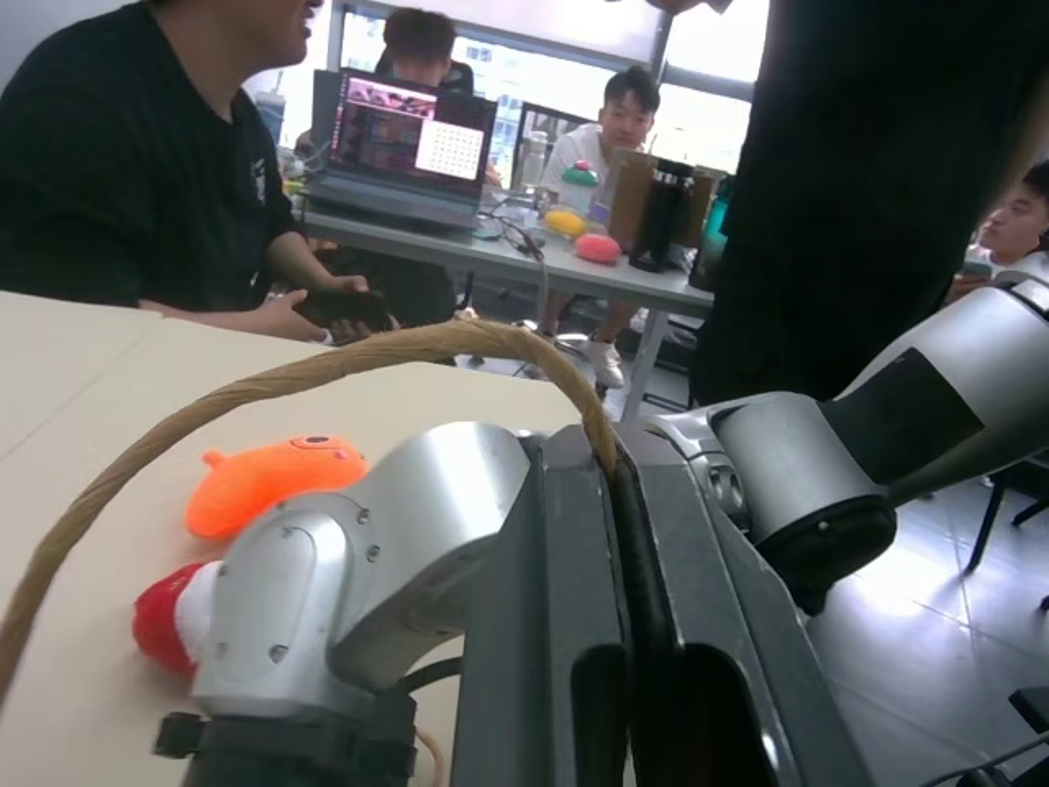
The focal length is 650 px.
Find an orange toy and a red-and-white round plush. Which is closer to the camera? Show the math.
Orange toy: at (249, 482), depth ≈ 38.9 cm
Red-and-white round plush: at (176, 607), depth ≈ 27.3 cm
Compare the depths: 27.3 < 38.9
Closer to the camera: red-and-white round plush
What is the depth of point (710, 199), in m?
1.276
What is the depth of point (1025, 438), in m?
0.239
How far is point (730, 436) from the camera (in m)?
0.259
